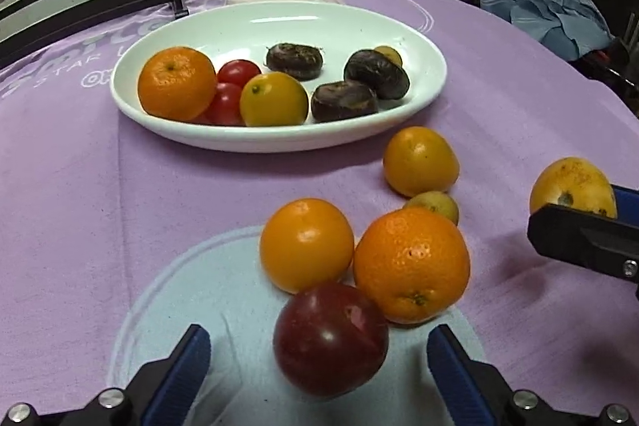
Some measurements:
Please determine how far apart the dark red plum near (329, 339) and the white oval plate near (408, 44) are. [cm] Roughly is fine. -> 28 cm
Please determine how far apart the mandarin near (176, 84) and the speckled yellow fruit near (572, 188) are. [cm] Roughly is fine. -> 18 cm
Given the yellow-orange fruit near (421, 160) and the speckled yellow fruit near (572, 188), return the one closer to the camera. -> the speckled yellow fruit
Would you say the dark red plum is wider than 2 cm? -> yep
